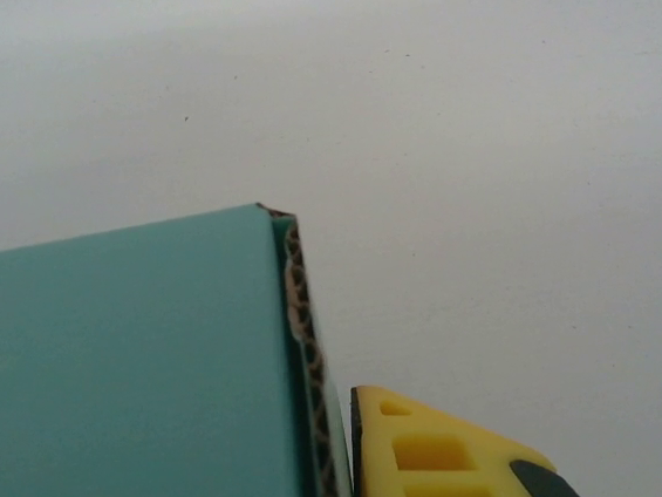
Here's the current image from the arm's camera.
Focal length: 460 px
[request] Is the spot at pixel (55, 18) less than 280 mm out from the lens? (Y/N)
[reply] Y
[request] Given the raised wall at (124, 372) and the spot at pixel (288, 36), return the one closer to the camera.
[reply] The raised wall at (124, 372) is nearer the lens.
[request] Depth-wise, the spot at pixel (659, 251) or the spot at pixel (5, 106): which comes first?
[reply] The spot at pixel (659, 251) is closer.
